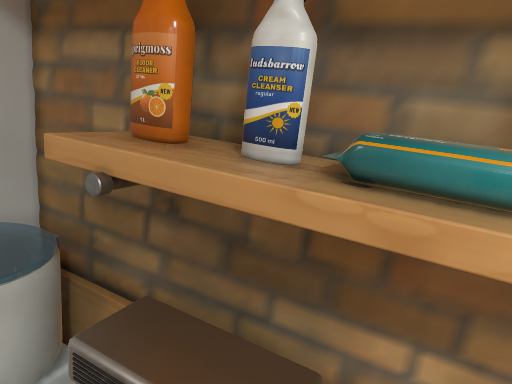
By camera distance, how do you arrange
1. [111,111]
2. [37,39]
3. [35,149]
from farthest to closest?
1. [35,149]
2. [37,39]
3. [111,111]

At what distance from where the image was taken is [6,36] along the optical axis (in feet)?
2.57

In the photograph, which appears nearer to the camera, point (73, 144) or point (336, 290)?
point (73, 144)

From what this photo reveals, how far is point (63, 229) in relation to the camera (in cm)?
89.3

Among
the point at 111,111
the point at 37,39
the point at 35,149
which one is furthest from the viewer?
the point at 35,149

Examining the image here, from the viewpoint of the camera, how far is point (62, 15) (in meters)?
0.77

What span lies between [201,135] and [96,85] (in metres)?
0.29

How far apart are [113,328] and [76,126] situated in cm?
51.0

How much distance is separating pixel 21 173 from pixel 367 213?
89.4cm

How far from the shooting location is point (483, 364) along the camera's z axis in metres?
0.48

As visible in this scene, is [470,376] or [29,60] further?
[29,60]

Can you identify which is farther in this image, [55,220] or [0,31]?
[55,220]

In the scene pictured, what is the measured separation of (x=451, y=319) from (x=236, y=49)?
522mm

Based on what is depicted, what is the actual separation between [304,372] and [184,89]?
41.2cm

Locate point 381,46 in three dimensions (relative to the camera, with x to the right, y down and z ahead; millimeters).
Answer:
(171, -198, 479)

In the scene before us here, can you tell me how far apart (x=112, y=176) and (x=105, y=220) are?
425 mm

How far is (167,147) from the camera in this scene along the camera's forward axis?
47.1 centimetres

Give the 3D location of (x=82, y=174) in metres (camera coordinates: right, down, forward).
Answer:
(-0.405, -0.041, 0.820)

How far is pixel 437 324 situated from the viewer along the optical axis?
502 mm

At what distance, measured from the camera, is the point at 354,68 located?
499 mm

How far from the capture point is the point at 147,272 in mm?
775

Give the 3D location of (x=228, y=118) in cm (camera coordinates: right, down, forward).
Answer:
(-4.8, -12.8, 61.3)

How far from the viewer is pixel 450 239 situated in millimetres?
264
